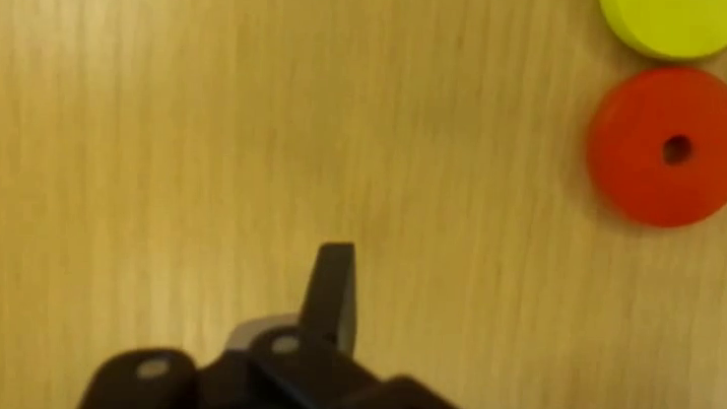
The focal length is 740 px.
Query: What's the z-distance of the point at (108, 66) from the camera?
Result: 167 mm
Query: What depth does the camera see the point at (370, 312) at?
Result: 184 mm
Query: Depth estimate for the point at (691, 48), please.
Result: 156 mm
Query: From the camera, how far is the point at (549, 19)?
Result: 164 mm
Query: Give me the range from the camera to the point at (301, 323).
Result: 125 mm
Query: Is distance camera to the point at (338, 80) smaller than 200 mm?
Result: yes
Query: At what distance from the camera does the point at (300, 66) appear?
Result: 166 mm
